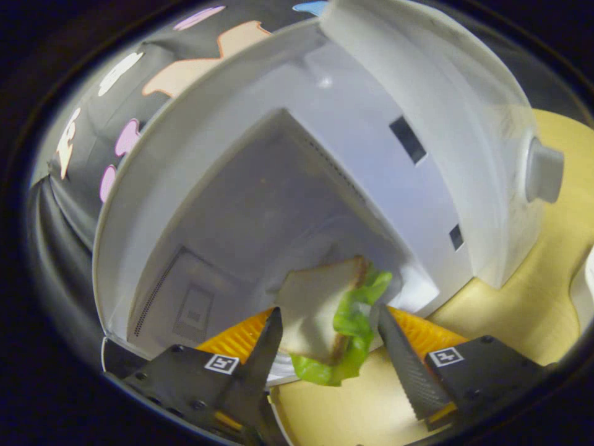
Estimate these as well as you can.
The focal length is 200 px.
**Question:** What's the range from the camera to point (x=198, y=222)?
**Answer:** 12.4 cm

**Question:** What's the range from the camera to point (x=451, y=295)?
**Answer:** 14.3 cm

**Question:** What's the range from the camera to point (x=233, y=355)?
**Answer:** 6.9 cm

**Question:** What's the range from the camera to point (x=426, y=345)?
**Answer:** 6.3 cm

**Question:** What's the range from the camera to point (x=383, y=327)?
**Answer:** 10.6 cm

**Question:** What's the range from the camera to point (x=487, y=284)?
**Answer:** 12.0 cm

